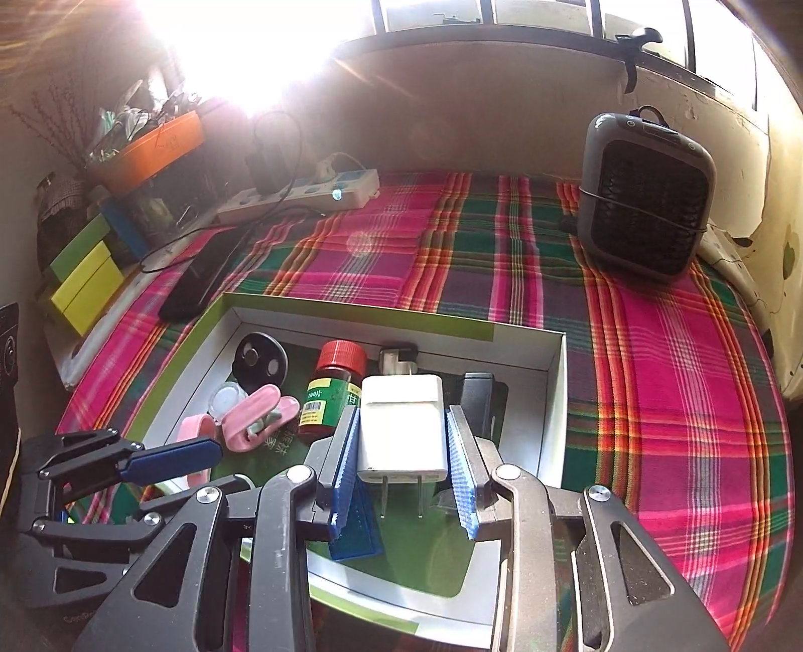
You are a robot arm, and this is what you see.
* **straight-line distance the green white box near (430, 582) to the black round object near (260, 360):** 15.7 cm
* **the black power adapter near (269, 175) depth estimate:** 35.6 cm
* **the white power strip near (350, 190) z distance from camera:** 33.1 cm
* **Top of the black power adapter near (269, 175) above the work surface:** 8.8 cm
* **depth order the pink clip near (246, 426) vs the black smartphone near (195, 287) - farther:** The black smartphone
